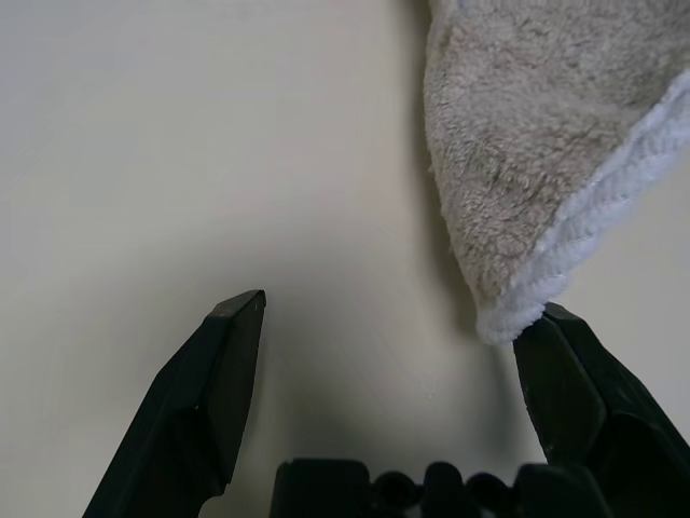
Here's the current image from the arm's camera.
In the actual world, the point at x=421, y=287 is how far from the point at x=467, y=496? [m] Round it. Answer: Best guess: 0.09 m.
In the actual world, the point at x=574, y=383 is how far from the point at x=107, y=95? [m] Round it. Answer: Best guess: 0.21 m.
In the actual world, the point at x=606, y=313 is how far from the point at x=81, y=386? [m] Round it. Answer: Best guess: 0.17 m.
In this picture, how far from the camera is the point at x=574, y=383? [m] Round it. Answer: Close to 0.08 m.
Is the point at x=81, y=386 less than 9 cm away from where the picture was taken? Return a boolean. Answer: false
